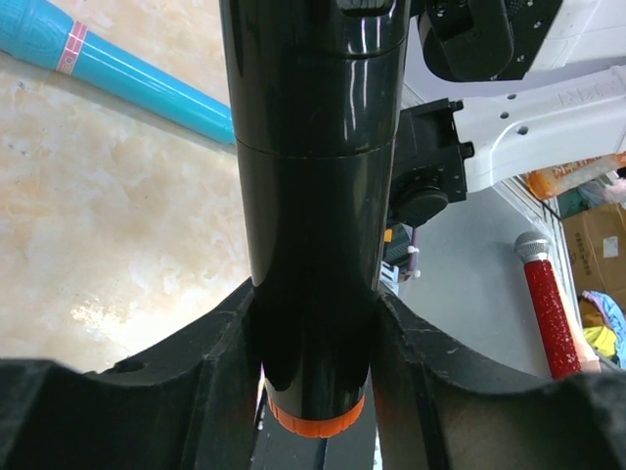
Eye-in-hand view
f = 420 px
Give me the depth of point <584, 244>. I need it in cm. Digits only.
270.5
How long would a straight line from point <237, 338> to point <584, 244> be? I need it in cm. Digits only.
315.3
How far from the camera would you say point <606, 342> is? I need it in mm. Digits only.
2139
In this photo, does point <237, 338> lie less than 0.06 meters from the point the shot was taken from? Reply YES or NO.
NO
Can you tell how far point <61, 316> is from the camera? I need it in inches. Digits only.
10.2
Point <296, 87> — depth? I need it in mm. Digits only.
74
